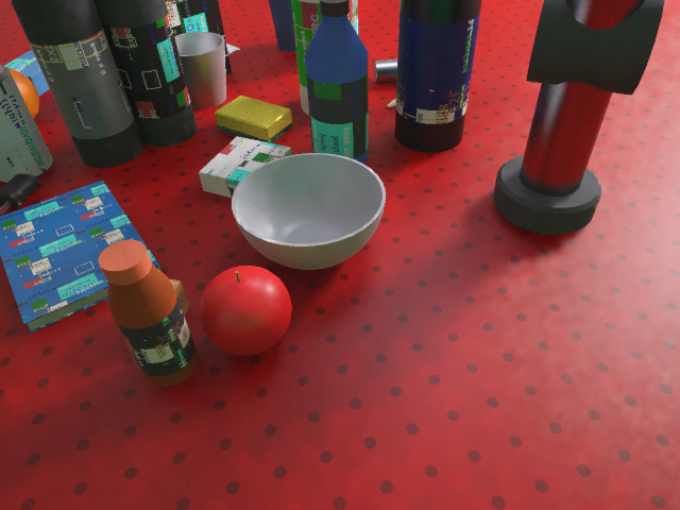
How much more depth does the spot at <391, 17> have than the bottle located at <338, 85> (inches)?
About 17.6 inches
Does the book located at <61, 252> appear deeper in the image than the cup located at <203, 67>? Yes or no?
No
As seen in the photo, which lies farther from the camera: the spot at <67, 88> or the spot at <558, 107>?
The spot at <67, 88>
If I drew a straight line from the book located at <61, 252> to the cup located at <203, 67>, how long would it be (inches)?
About 12.8 inches
What distance separates the bowl located at <309, 208> from the camera (inches)?
About 21.6 inches
What's the 3D distance the bottle located at <338, 85> to the bowl located at <309, 208> (inches)?
About 5.3 inches
Distance, the spot at <558, 107> to the spot at <216, 303> (inches)?
About 13.3 inches
In terms of distance to the camera, which is greater: the spot at <253, 129> or the spot at <216, 303>?
The spot at <253, 129>
